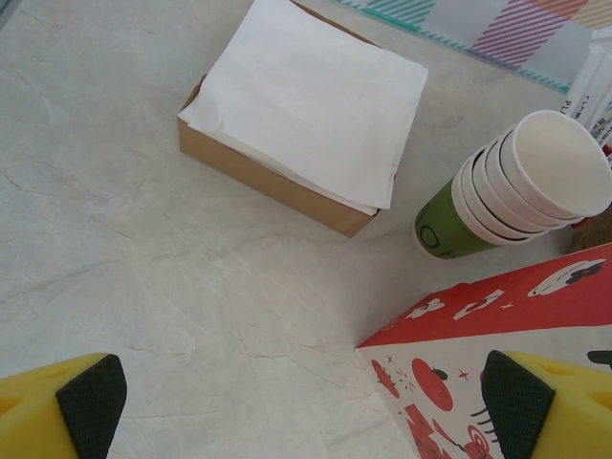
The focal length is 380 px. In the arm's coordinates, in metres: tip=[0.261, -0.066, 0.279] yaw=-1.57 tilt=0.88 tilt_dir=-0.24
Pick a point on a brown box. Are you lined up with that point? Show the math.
Brown box: pixel (340, 217)
Spot straight below the gripper: (220, 381)
Gap right in the picture ≈ 0.104 m
Gap up in the picture ≈ 0.151 m
Picture right, in the arm's axes = (cos(yaw), sin(yaw)) = (cos(-1.57), sin(-1.57)) = (0.001, -1.000)
Picture up, in the arm's axes = (-sin(yaw), cos(yaw)) = (1.000, 0.001)
Move = gap right · picture right + gap up · picture up = 0.104 · (0.001, -1.000) + 0.151 · (1.000, 0.001) = (0.151, -0.104) m
New position = tip + move = (0.261, -0.066) + (0.151, -0.104) = (0.412, -0.170) m
Length of the move = √(0.151² + (-0.104)²) = 0.183 m
Lined up (within 0.02 m)? 0.183 ≥ 0.02, so no
